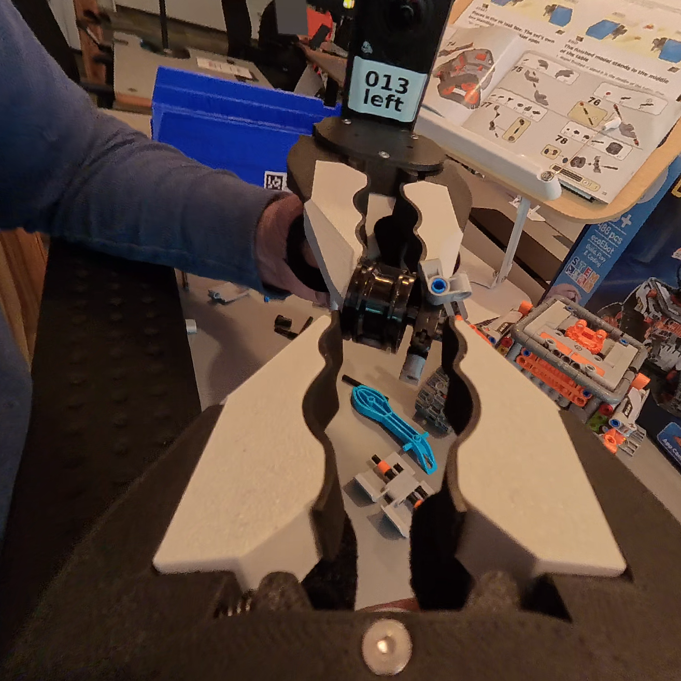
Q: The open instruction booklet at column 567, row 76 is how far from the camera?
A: ~433 millimeters.
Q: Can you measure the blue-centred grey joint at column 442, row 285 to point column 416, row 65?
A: ~148 millimeters.
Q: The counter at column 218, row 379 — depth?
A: ~358 millimeters.
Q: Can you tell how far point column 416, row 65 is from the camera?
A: ~220 millimeters.
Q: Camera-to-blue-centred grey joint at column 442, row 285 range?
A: ~141 millimeters.
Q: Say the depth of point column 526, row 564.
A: ~59 millimeters.
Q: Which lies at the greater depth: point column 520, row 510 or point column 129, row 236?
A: Point column 129, row 236.
